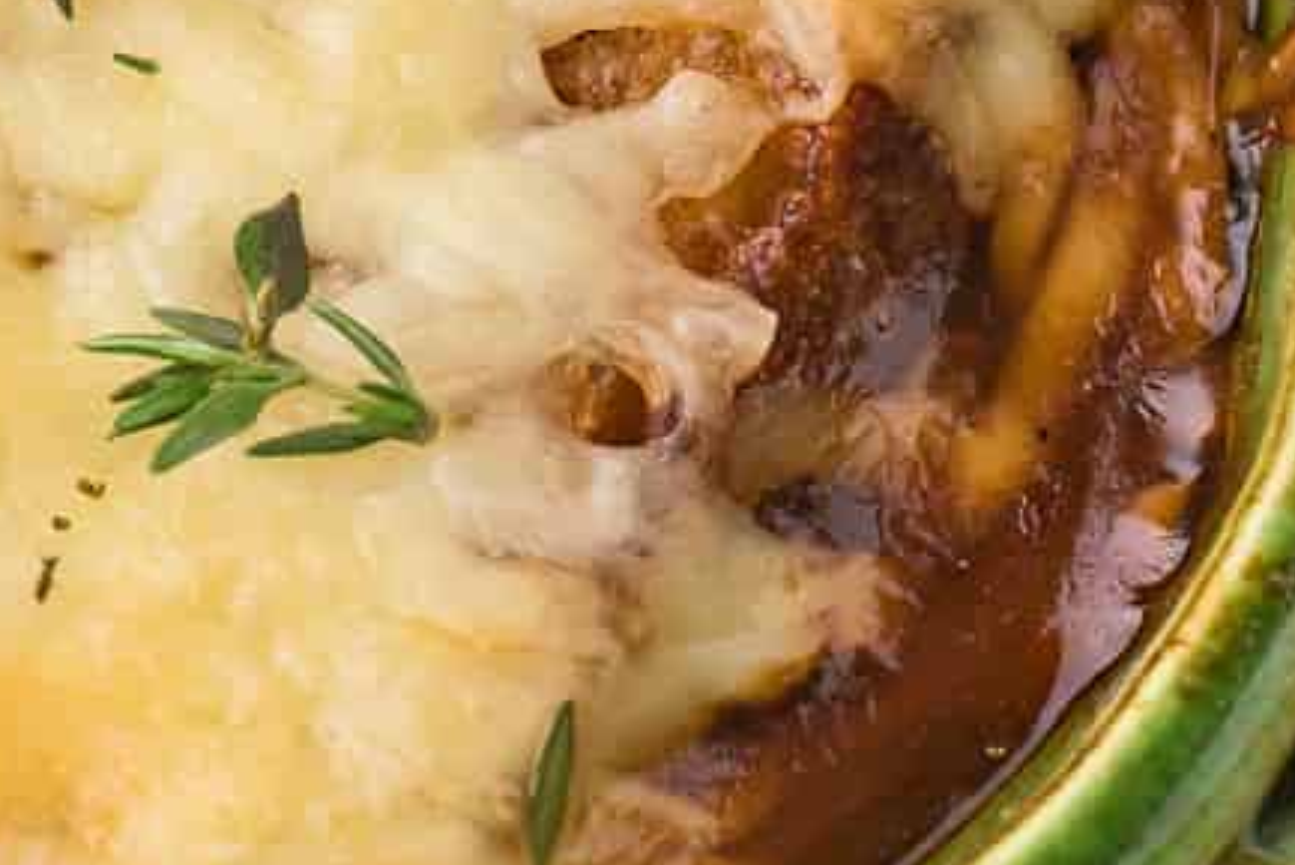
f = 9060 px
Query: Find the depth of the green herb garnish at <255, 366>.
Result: It's about 33.7 cm away.
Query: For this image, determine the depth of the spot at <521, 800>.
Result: Around 33.5 cm.
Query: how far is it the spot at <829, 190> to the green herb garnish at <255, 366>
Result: Just about 2.5 cm.
